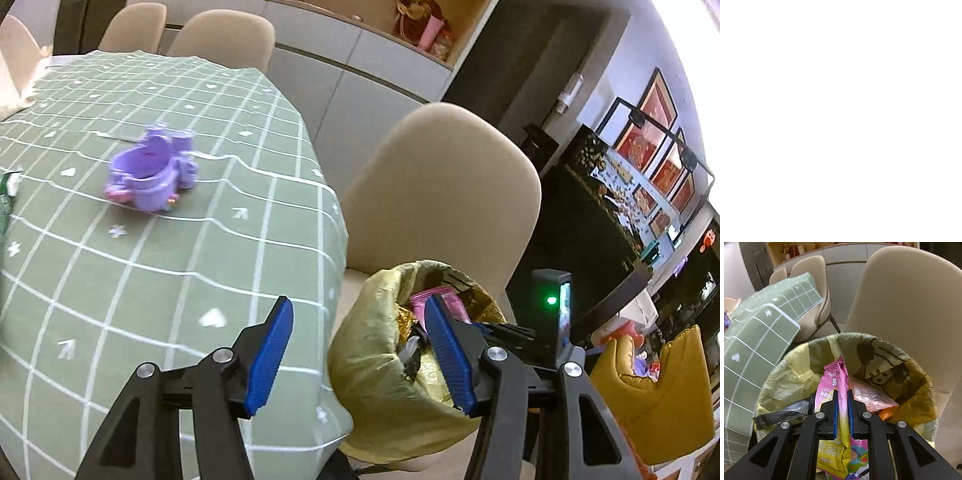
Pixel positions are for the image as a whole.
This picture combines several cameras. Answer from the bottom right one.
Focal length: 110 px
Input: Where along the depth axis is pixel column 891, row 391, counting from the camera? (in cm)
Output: 16.0
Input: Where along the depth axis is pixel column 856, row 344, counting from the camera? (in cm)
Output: 15.8
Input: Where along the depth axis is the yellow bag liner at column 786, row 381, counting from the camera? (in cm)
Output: 13.5
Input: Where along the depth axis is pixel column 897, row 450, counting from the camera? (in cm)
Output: 4.8
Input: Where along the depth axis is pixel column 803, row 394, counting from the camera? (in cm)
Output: 15.3
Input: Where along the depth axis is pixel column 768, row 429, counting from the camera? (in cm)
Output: 9.9
